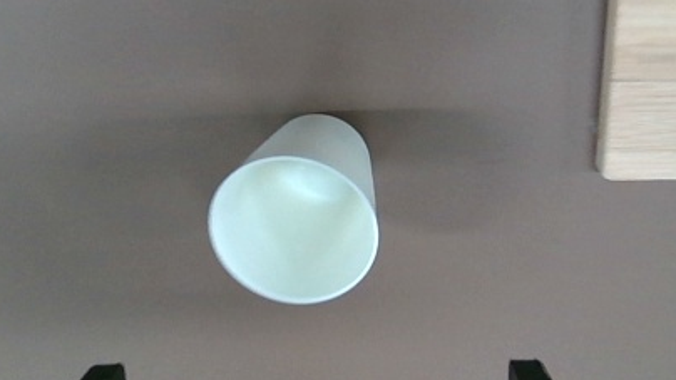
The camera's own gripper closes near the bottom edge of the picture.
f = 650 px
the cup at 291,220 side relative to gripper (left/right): left
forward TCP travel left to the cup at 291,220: 17.5 centimetres
